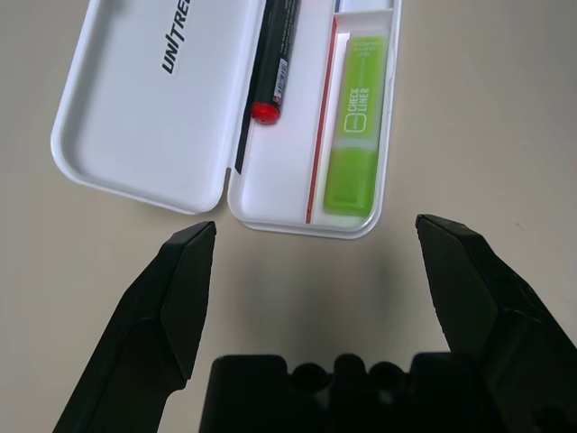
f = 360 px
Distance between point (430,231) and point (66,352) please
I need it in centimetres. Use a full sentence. As the crow flies, point (430,231) to point (66,352) is 22.1 centimeters.
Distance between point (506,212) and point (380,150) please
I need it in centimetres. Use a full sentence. As the crow flies, point (506,212) to point (380,150) is 7.0 centimeters.
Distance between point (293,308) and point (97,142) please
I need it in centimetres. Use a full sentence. As the crow flies, point (293,308) to point (97,142) is 12.6 centimeters.
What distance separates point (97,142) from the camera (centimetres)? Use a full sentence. The range from the camera to point (97,142) is 16.5 centimeters.
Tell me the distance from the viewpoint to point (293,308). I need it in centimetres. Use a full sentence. The distance from the camera to point (293,308) is 19.0 centimeters.
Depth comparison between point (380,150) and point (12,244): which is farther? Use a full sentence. Given point (380,150) and point (12,244), the farther one from the lens is point (12,244).
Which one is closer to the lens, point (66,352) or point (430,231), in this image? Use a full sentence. Looking at point (66,352) and point (430,231), the camera sits closer to point (430,231).
